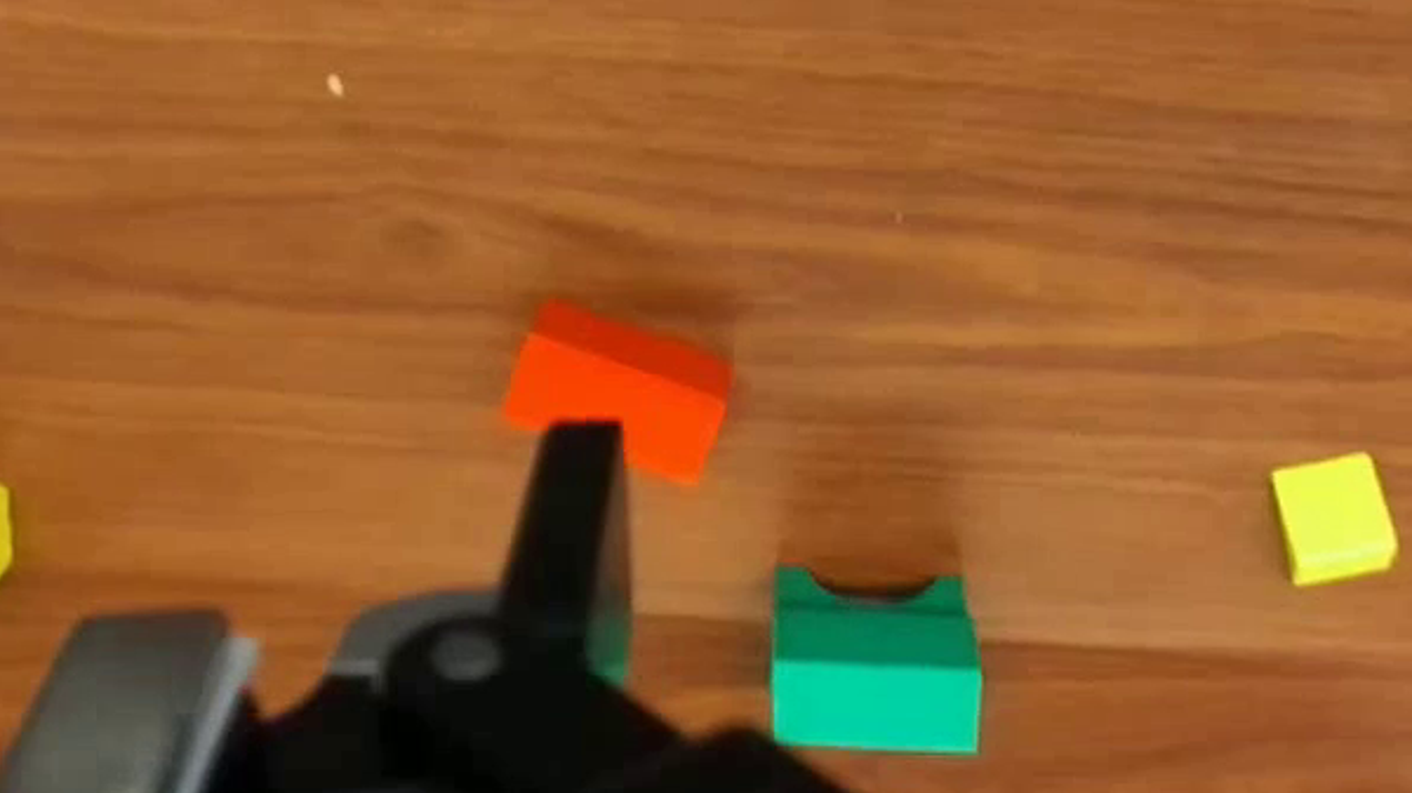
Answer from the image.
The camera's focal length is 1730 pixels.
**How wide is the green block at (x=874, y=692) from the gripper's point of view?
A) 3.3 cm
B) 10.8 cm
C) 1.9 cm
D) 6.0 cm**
D

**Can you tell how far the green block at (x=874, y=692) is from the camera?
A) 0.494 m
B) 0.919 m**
A

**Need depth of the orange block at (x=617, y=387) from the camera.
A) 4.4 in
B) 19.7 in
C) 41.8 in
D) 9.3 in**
B

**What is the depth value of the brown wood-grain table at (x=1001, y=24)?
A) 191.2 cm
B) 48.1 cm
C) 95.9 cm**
B

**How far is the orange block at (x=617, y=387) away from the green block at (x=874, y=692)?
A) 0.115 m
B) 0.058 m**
A

